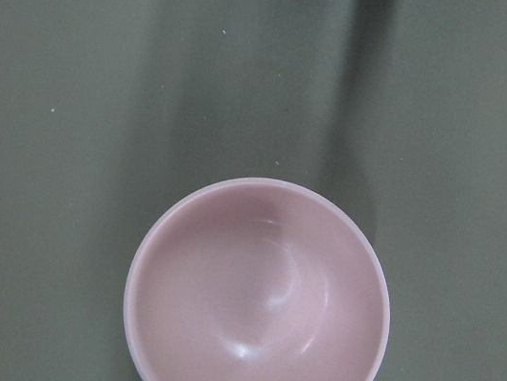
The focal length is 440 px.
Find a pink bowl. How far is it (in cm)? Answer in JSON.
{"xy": [255, 282], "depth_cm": 27.7}
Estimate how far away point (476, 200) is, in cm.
27.4
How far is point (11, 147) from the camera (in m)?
0.29
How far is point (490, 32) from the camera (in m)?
0.28
